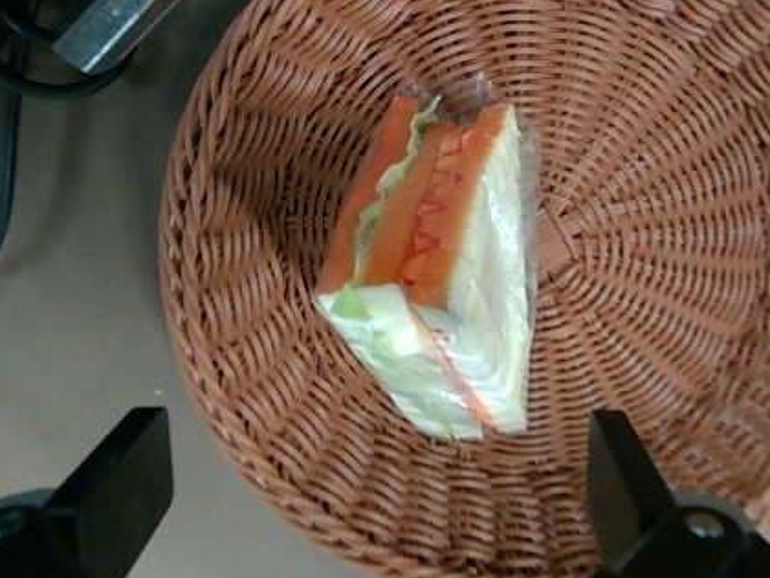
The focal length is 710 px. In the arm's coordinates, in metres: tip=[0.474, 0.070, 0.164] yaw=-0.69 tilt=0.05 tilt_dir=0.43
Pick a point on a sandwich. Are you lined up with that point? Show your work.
Sandwich: at (439, 272)
Where the gripper would land: (392, 347)
Gap right in the image ~ 0.014 m
Gap up in the image ~ 0.026 m
Image right, in the arm's axes = (cos(yaw), sin(yaw)) = (cos(-0.69), sin(-0.69)) = (0.771, -0.637)
Image up, in the arm's axes = (-sin(yaw), cos(yaw)) = (0.637, 0.771)
Move = gap right * image right + gap up * image up = 0.014 * (0.771, -0.637) + 0.026 * (0.637, 0.771) = (0.027, 0.011) m
Target = tip + move = (0.474, 0.070) + (0.027, 0.011) = (0.501, 0.081) m
Length of the move = sqrt(0.027**2 + 0.011**2) = 0.029 m
Lined up (within 0.02 m)? 0.029 >= 0.02, so no
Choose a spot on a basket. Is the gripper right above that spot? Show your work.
Basket: at (728, 114)
Where the gripper would land: (392, 347)
Gap right in the image ~ 0.143 m
Gap up in the image ~ 0.067 m
Image right, in the arm's axes = (cos(yaw), sin(yaw)) = (cos(-0.69), sin(-0.69)) = (0.771, -0.637)
Image up, in the arm's axes = (-sin(yaw), cos(yaw)) = (0.637, 0.771)
Move = gap right * image right + gap up * image up = 0.143 * (0.771, -0.637) + 0.067 * (0.637, 0.771) = (0.153, -0.039) m
Target = tip + move = (0.474, 0.070) + (0.153, -0.039) = (0.627, 0.031) m
Length of the move = sqrt(0.153**2 + (-0.039)**2) = 0.158 m
Lined up (within 0.02 m)? 0.158 >= 0.02, so no
